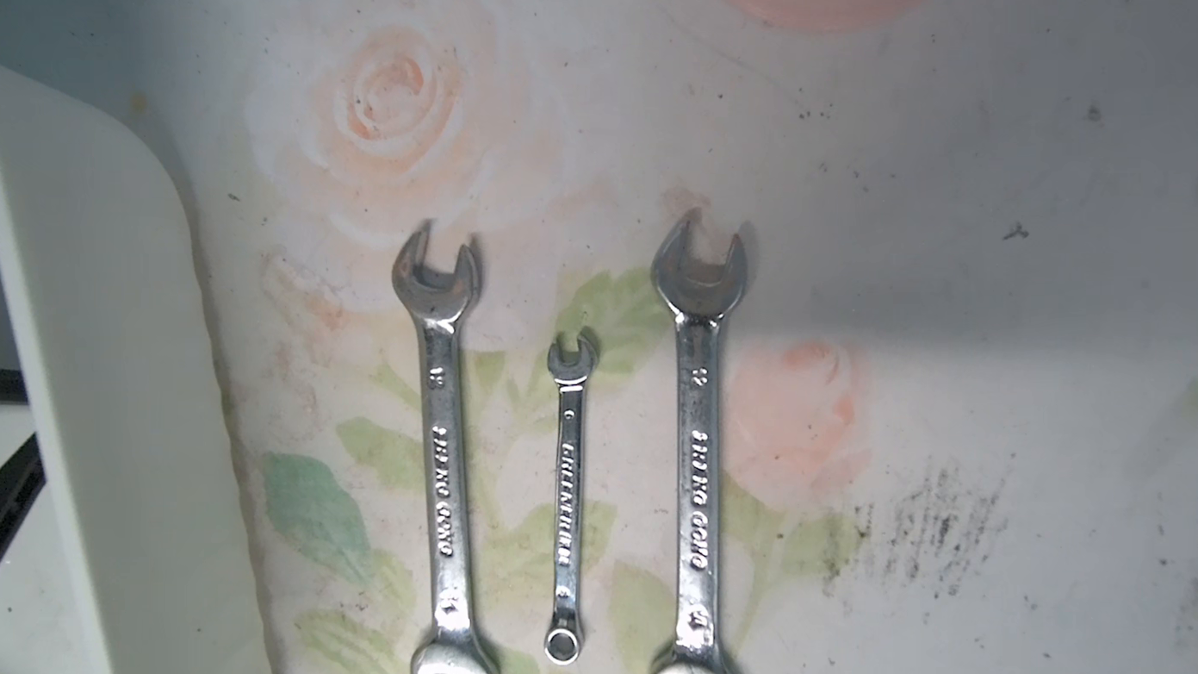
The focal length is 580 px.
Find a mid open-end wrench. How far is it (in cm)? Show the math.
Pixel: (564, 640)
Endpoints: (569, 663), (571, 362)
Size in the image = √((571 − 569)² + (663 − 362)²) = 301 px
Physical size ≈ 9.3 cm
Distance from the camera = focal length × physical size ÷ size in the image = 580 × 9.3 ÷ 301 = 17.9 cm
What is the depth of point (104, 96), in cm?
19.2
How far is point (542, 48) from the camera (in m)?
0.169
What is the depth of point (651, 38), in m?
0.164
